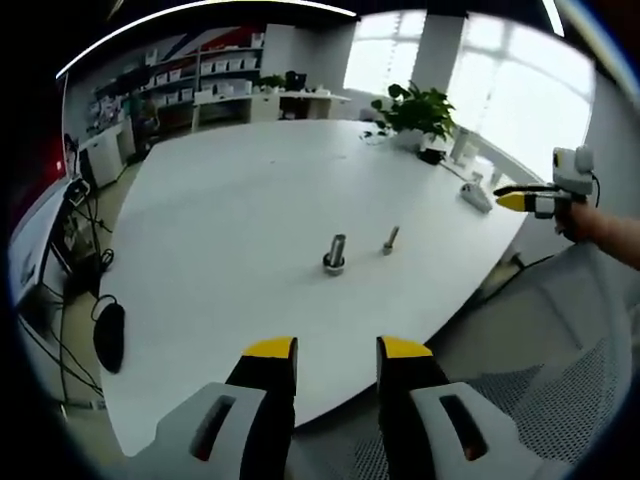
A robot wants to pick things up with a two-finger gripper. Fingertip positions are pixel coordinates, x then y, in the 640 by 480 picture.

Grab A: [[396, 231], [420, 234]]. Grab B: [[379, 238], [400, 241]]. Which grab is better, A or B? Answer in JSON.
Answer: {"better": "B", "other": "misses"}

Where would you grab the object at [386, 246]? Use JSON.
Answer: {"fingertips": [[379, 238], [401, 243]]}

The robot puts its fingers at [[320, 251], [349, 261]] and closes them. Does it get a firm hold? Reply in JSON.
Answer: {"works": true}

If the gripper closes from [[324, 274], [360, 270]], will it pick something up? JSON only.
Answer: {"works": false, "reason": "misses"}

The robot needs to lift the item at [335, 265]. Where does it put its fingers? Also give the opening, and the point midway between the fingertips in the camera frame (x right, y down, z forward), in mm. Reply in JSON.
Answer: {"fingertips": [[319, 254], [353, 252]], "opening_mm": 53, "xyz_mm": [5, 14, 316]}

